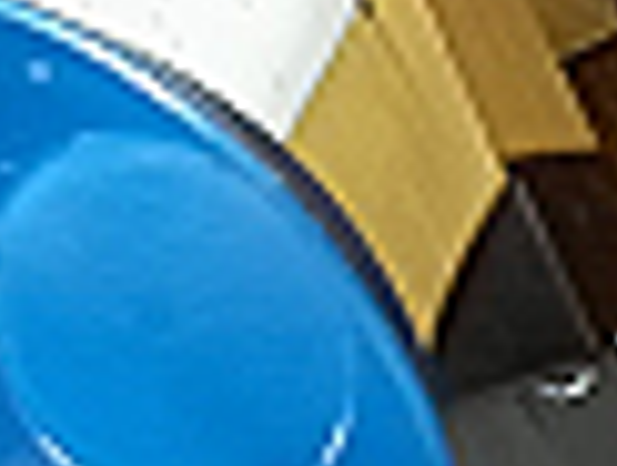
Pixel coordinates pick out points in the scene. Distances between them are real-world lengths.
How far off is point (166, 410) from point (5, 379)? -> about 42 mm
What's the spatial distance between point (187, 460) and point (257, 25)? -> about 121 mm
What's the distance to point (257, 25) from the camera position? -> about 253 mm
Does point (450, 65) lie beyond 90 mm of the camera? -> yes
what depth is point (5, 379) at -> about 211 mm
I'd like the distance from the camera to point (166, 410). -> about 198 mm
